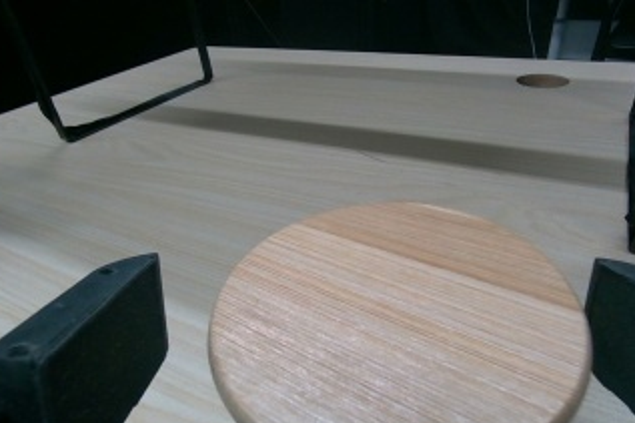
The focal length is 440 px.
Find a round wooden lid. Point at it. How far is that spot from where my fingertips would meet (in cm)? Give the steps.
Where the fingertips would meet: pixel (364, 265), depth ≈ 11.2 cm
Round wooden lid: pixel (399, 335), depth ≈ 7.4 cm
Forward = object depth - fingertip depth = 7.4 - 11.2 = -3.8 cm
Right of the fingertips ≈ 0.3 cm
Down from the fingertips ≈ 1.0 cm
Straight-line distance = sqrt(forward^2 + right^2 + down^2) = sqrt((-3.8)^2 + 0.3^2 + 1.0^2) = 3.9 cm
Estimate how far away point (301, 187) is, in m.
0.298
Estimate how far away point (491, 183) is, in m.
0.282
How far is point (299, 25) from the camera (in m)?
1.776
